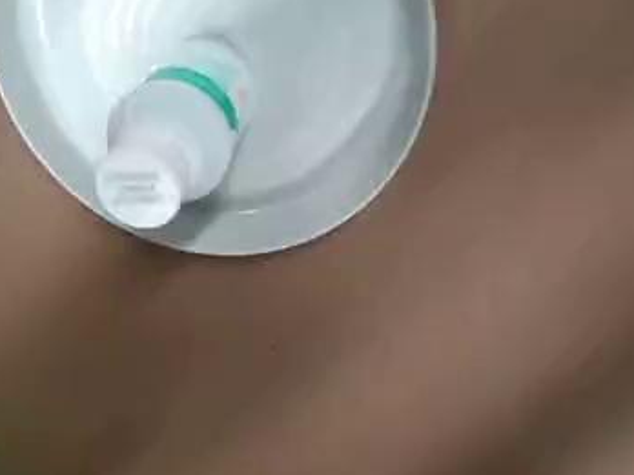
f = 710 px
Q1. How far is the surface at (x=487, y=139) located from the surface at (x=385, y=312)?
A1. 0.105 metres

Q2. Distance from the surface at (x=474, y=126) to the surface at (x=591, y=222)?
A2. 0.076 metres

Q3. How far into the scene is the surface at (x=385, y=312), counting from the camera?
A3. 0.370 metres

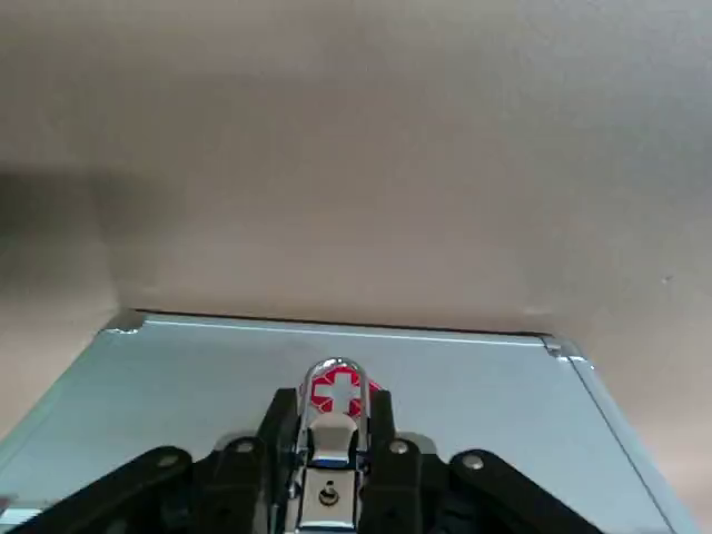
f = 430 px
Q4. How far is the surface at (x=640, y=353) located from the surface at (x=549, y=138)?
A4. 0.138 metres

Q5. Distance from the surface at (x=493, y=231) to the surface at (x=127, y=292)?
A5. 0.189 metres

Q6. How far into the scene is the surface at (x=679, y=451), counting from the camera?
A6. 0.276 metres

